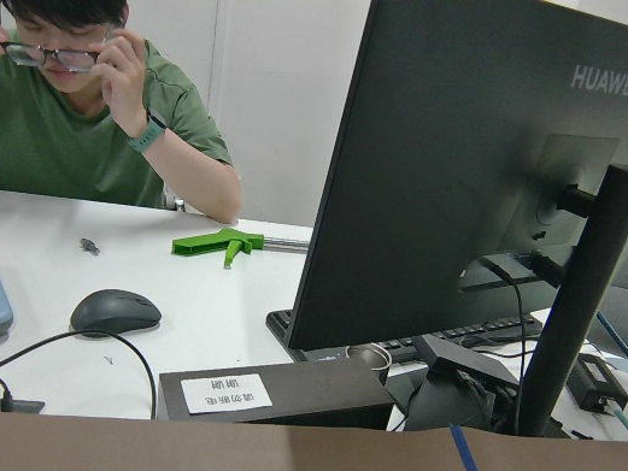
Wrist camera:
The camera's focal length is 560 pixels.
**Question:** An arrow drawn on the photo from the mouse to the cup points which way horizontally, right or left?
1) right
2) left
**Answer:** 1

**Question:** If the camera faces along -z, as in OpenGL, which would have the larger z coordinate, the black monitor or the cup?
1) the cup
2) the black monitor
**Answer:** 2

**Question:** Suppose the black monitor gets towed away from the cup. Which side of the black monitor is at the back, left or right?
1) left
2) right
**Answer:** 1

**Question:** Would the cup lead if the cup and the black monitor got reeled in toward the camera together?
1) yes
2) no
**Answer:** 2

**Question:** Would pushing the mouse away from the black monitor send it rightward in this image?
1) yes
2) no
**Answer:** 2

